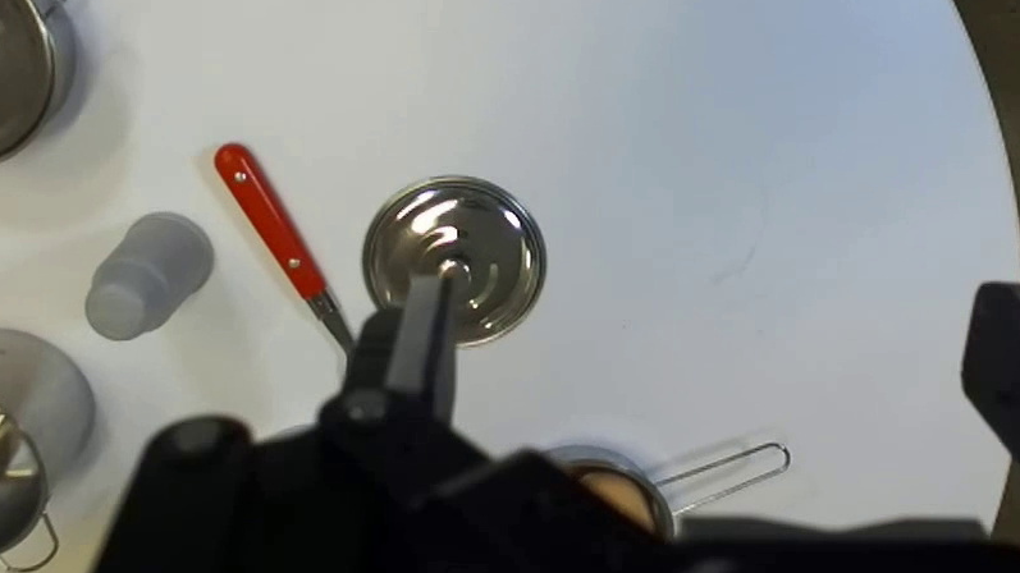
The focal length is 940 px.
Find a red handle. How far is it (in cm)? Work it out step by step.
Location: (237, 164)
Endpoints: (223, 146), (321, 293)
Size in pixels = sqrt((321 - 223)^2 + (293 - 146)^2) = 177 px
Real size: about 8.8 cm
Depth = focal length * real size / size in pixels = 940 * 8.8 / 177 = 46.7 cm
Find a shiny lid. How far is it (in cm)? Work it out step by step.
Location: (453, 228)
Endpoints: (376, 217), (538, 293)
Size in pixels = sqrt((538 - 376)^2 + (293 - 217)^2) = 179 px
Real size: about 9.1 cm
Depth = focal length * real size / size in pixels = 940 * 9.1 / 179 = 47.8 cm
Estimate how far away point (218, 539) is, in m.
0.09
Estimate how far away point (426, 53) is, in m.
0.45
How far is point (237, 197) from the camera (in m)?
0.47
